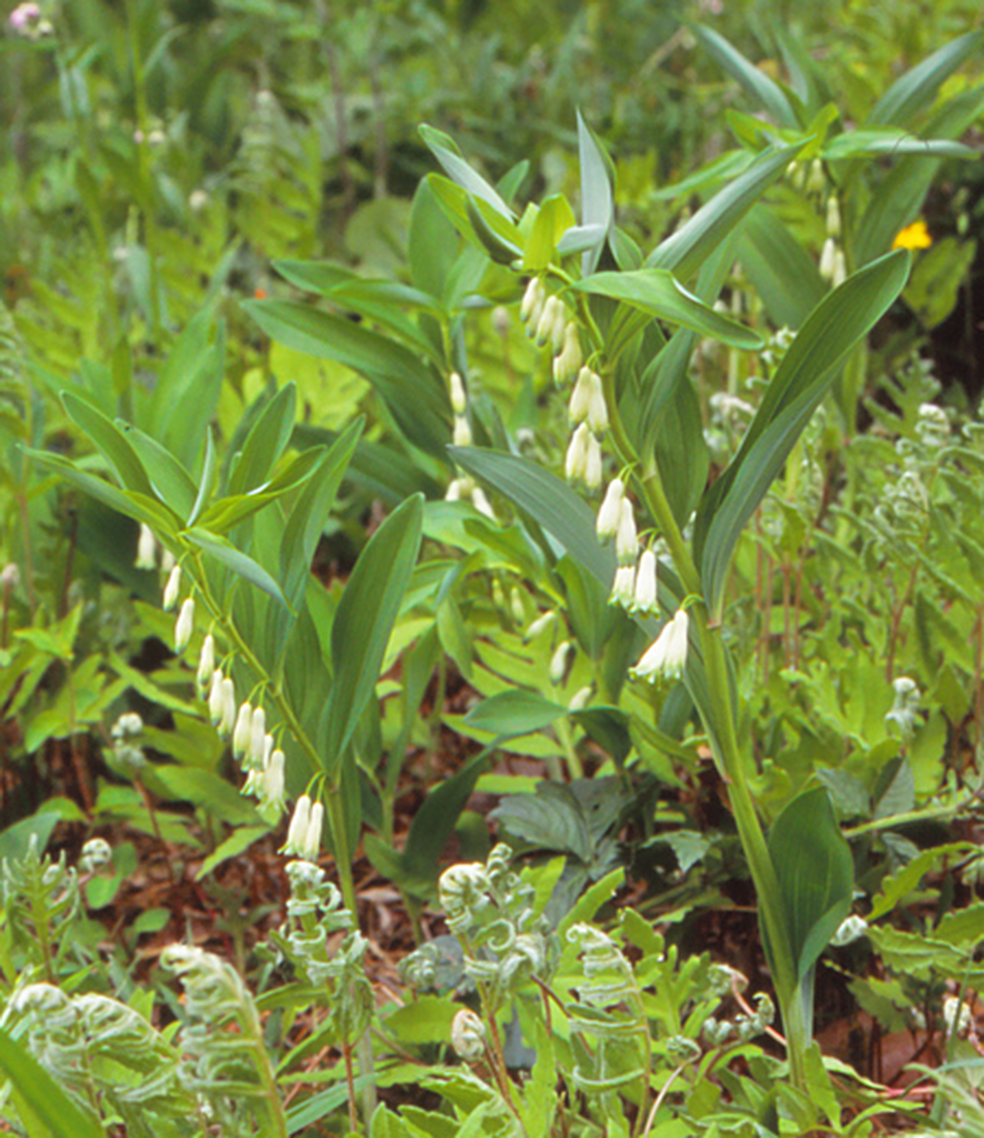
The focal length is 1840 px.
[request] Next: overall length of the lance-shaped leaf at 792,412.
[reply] 126 mm.
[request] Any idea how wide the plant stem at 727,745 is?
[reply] 7 mm.
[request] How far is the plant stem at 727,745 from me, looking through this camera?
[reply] 614 mm.
